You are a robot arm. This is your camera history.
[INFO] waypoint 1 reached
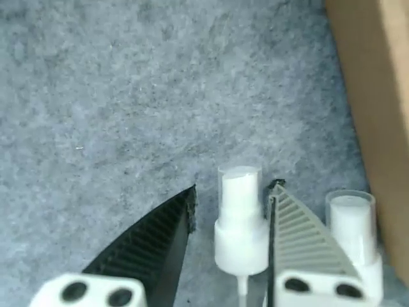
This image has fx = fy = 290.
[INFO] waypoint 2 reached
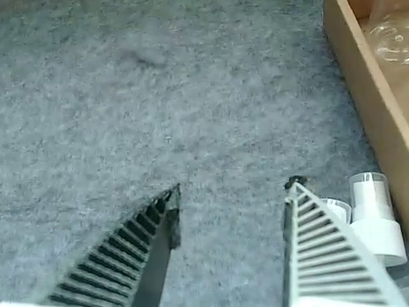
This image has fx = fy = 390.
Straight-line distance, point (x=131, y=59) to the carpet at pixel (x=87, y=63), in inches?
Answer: 1.3
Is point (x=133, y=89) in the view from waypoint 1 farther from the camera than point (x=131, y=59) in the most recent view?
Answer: No
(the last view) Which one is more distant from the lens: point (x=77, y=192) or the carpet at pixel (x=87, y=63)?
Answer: carpet at pixel (x=87, y=63)
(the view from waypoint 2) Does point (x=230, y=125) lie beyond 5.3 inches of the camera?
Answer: Yes
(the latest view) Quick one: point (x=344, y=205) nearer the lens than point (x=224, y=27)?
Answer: Yes
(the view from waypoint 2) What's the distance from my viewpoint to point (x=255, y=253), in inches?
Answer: 8.0
